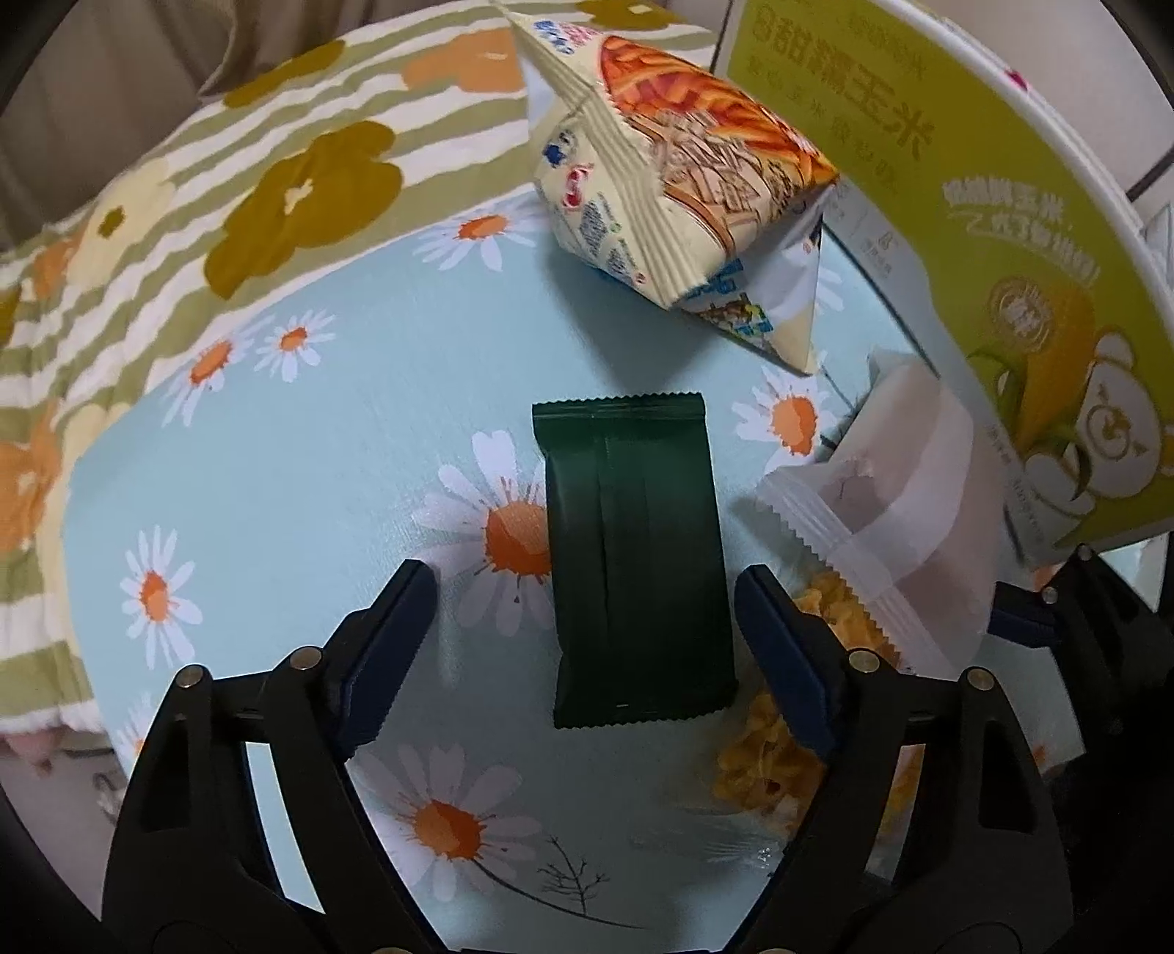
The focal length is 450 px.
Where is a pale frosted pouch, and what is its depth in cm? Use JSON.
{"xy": [902, 511], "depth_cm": 9.0}
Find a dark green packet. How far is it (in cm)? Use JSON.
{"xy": [642, 607], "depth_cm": 11.1}
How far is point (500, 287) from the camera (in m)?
0.153
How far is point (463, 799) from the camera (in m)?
0.097
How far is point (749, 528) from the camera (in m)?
0.131
